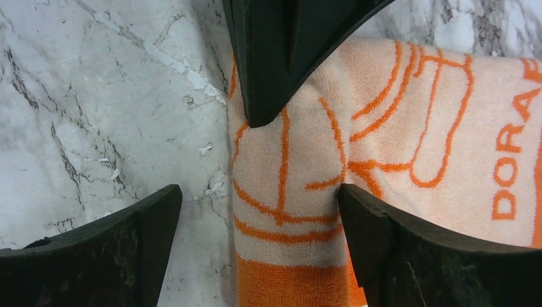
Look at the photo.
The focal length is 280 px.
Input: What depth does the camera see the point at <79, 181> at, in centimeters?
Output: 14.8cm
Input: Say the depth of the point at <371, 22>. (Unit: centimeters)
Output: 19.6cm
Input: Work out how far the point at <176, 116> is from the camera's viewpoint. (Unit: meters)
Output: 0.161m
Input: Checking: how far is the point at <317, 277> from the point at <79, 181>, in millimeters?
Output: 141mm
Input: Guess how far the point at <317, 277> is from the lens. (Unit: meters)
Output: 0.155m
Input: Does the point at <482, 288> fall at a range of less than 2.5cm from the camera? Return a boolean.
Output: false
